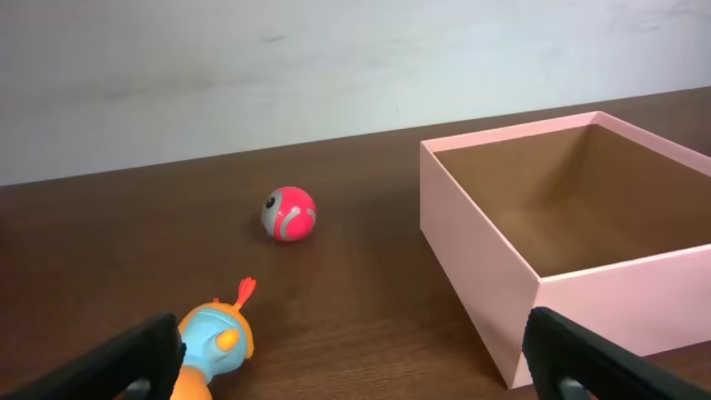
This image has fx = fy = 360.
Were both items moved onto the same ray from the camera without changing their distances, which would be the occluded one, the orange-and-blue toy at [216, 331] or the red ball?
The red ball.
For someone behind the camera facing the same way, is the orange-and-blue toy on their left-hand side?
Yes.
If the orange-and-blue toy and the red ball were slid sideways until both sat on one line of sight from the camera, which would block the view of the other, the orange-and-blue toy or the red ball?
The orange-and-blue toy.
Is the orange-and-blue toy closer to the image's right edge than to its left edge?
No.
